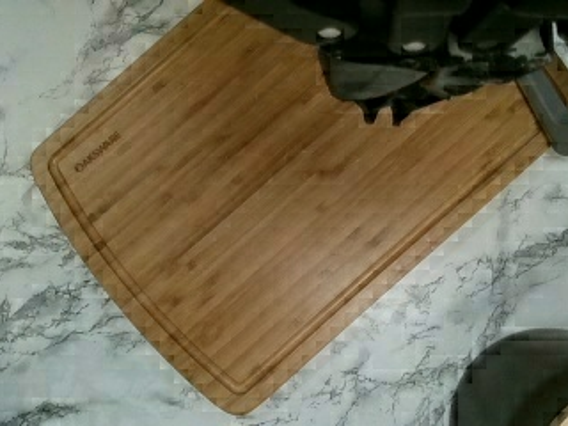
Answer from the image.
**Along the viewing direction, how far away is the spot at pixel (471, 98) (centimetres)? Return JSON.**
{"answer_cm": 45.9}

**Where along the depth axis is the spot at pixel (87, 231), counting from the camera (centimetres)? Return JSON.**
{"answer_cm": 47.1}

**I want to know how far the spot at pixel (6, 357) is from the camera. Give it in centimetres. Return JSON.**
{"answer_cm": 47.2}

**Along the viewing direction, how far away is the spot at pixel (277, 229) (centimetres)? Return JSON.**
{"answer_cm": 46.1}

